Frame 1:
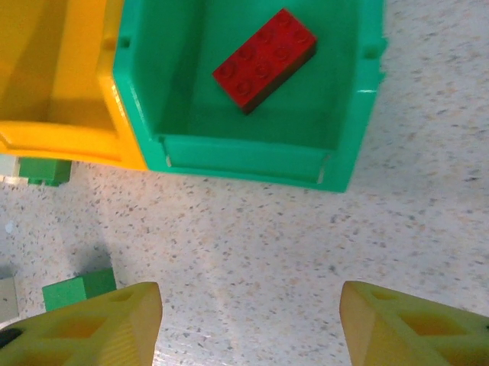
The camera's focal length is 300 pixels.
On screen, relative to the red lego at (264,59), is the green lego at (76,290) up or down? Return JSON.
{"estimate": "down"}

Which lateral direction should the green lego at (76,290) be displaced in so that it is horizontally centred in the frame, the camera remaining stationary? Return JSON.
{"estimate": "right"}

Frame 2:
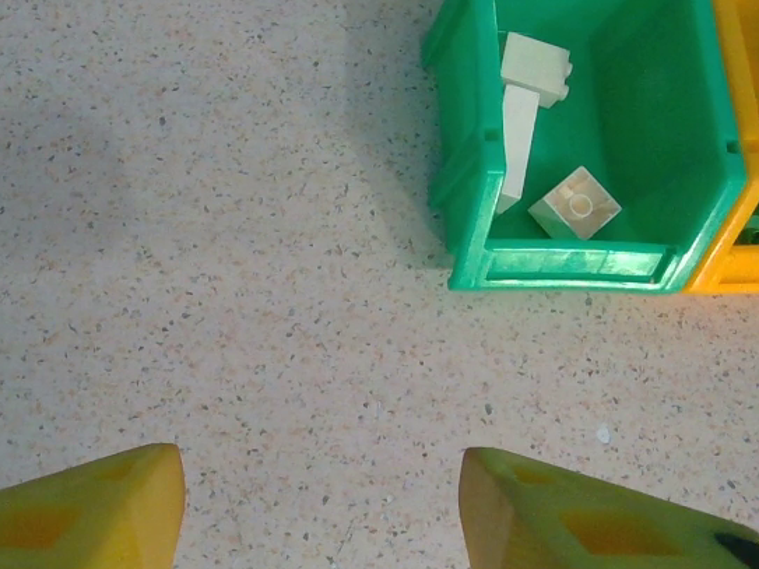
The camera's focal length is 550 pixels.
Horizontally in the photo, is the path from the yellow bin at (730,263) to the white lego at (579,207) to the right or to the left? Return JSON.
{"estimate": "left"}

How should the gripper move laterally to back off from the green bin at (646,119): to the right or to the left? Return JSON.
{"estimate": "left"}

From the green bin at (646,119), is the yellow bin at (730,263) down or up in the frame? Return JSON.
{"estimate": "down"}

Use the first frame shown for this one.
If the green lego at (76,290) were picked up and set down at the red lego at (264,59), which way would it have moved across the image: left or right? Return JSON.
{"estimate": "right"}

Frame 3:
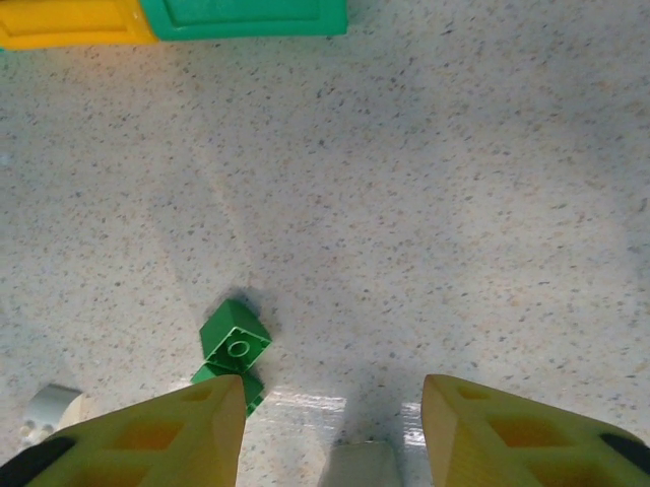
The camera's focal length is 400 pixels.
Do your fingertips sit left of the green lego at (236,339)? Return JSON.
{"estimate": false}

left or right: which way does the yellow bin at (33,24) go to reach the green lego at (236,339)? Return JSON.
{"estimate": "right"}

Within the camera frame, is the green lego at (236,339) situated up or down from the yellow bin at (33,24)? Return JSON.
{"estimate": "down"}

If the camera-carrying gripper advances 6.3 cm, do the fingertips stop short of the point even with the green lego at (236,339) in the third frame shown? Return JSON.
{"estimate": true}

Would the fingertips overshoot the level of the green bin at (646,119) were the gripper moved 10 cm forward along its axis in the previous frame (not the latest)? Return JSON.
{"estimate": false}

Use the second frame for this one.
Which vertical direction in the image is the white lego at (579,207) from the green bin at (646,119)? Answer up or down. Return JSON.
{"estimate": "down"}

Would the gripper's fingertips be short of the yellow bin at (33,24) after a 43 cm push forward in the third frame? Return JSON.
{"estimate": false}

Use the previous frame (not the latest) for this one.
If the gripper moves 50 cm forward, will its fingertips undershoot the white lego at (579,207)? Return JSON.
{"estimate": false}

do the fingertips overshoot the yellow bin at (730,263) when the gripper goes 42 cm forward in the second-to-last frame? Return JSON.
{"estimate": true}

